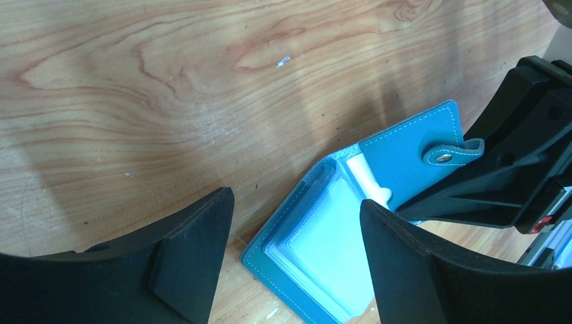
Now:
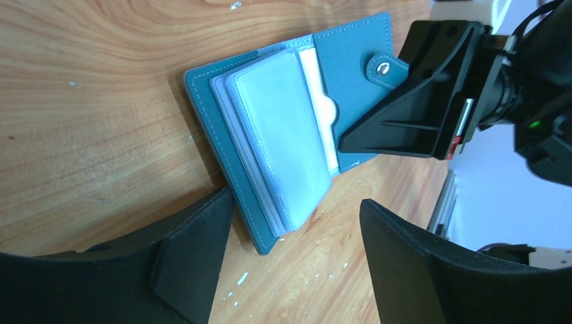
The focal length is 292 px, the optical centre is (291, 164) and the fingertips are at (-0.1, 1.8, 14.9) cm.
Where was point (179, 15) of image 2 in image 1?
[220, 90]
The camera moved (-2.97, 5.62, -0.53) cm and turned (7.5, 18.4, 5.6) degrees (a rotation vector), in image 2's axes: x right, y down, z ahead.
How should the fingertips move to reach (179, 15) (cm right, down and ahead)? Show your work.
In image 1: (220, 90)
Lens distortion: small
Without the rotation = (220, 90) rotated by (-7.5, -18.4, -5.6) degrees = (105, 135)
Shift in y = 135 - 15 = 120 px
Pixels from centre = 135 - 164 = -29 px
Depth = (focal length * move down - pixels from centre * move ahead) / shift = (292 * 5.62 - (-29) * (-0.53)) / 120 = (1641.04 - 15.37) / 120 = 1625.67 / 120 = 13.5 cm
Right of the camera = (x - centre x) * depth / focal length = (179 - 291) * 13.5 / 292 = -5.2 cm
Down from the camera = (y - centre y) * depth / focal length = (15 - 164) * 13.5 / 292 = -6.9 cm
Offset = (right, down, depth) - fingertips = (-5.2, -6.9, 13.5) - (-0.1, 1.8, 14.9) = (-5.1, -8.7, -1.4) cm
Would the fingertips close on that exact spot? no
